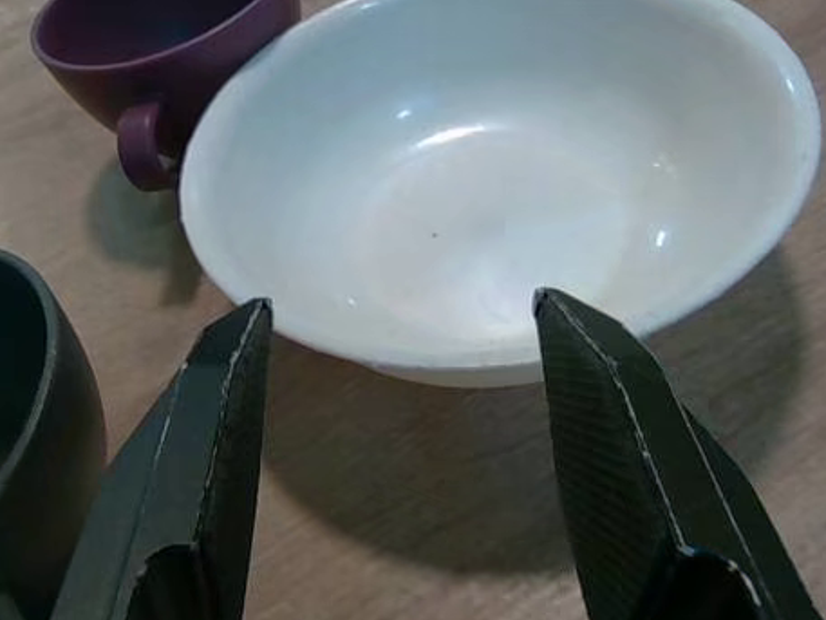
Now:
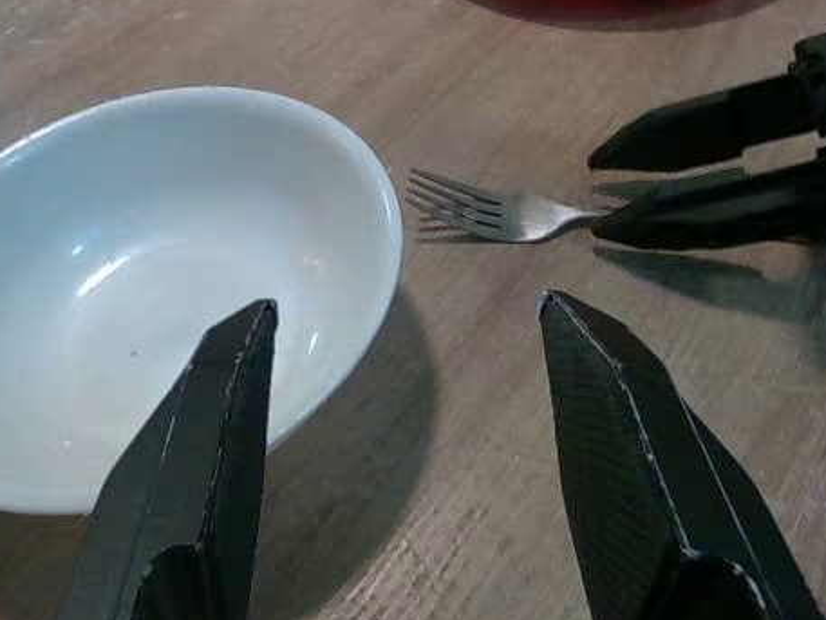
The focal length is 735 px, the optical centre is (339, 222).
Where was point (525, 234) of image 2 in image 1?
out of view
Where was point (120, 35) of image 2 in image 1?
out of view
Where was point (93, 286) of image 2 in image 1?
[406, 158]
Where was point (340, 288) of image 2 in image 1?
[698, 208]
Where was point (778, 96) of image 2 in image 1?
out of view
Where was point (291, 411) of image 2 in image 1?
[631, 320]
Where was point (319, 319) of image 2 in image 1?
[659, 240]
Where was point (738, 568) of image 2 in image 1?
on the gripper
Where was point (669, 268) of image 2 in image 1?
out of view
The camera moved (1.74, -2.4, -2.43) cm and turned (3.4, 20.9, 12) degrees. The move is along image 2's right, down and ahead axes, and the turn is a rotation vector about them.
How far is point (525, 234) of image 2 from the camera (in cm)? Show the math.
Match in image 1: out of view, so can't triangulate
Estimated depth ≈ 26.2 cm
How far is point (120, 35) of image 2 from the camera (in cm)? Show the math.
Match in image 1: out of view, so can't triangulate
Estimated depth ≈ 40.5 cm
